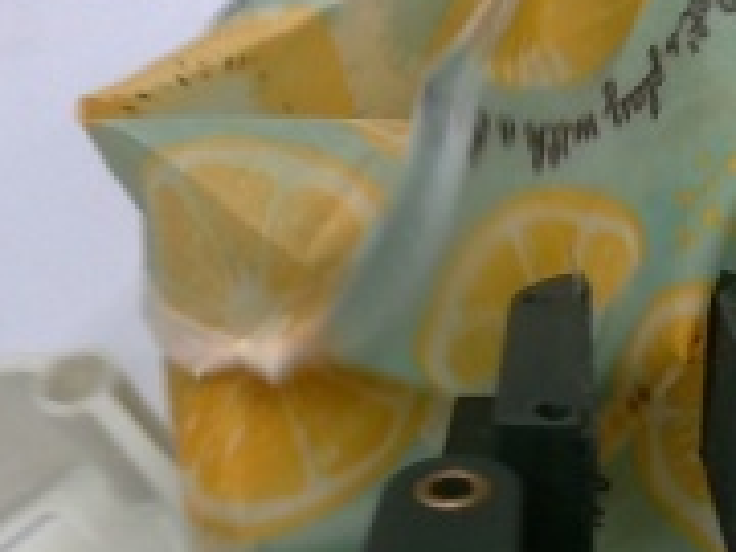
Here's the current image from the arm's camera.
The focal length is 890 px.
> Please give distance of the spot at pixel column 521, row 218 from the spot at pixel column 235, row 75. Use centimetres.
4.8 centimetres.
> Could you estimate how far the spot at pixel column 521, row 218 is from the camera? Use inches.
4.2 inches.
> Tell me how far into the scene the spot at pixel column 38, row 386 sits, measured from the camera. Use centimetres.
19.4 centimetres.
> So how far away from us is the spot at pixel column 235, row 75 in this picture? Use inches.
5.1 inches.
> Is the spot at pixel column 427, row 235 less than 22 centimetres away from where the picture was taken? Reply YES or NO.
YES.
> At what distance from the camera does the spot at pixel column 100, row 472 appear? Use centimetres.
20.9 centimetres.
